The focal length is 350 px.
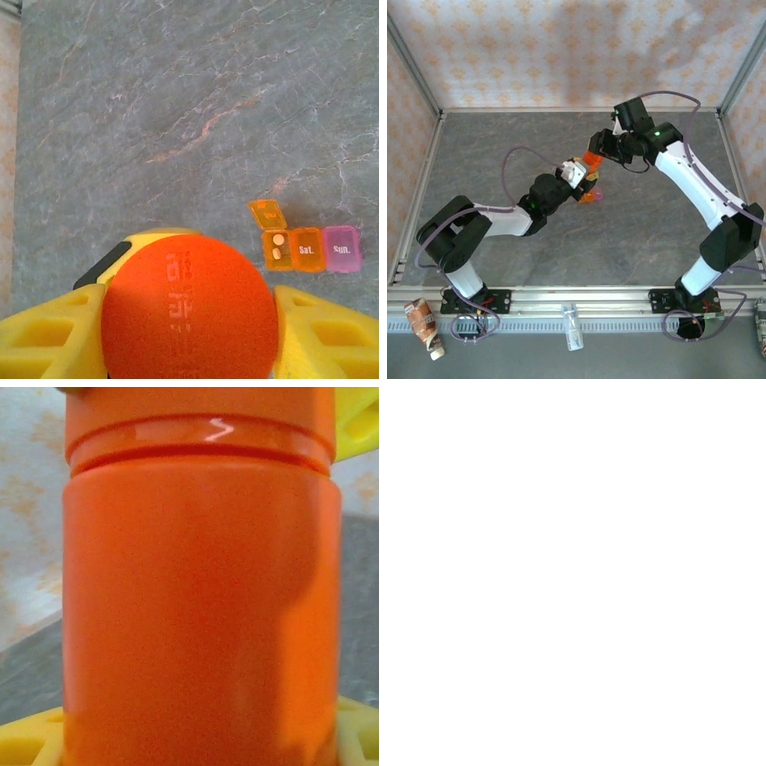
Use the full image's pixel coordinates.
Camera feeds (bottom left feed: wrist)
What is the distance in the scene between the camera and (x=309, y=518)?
53mm

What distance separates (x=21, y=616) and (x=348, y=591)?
1.431 ft

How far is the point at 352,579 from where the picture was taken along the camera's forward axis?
1.414ft

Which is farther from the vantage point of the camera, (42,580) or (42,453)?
(42,580)

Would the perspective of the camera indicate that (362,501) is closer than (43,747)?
No

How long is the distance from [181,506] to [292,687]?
32 mm

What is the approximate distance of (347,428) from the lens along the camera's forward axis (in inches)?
3.17

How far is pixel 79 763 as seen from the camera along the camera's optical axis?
58mm

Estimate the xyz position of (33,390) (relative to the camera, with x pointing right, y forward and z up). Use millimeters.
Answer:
(-191, 433, 230)

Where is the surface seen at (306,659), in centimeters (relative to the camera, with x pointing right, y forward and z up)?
(1.9, 5.4, -1.3)

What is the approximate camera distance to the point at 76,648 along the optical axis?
2.26 inches

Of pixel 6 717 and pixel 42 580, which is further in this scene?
pixel 42 580

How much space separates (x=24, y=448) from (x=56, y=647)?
25.3 centimetres

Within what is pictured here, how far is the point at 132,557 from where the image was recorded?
2.02 inches

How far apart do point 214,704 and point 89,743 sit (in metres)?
0.02

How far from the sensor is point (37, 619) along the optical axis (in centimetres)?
50.5

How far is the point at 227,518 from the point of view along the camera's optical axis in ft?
0.16

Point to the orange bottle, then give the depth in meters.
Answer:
(199,618), 0.050 meters
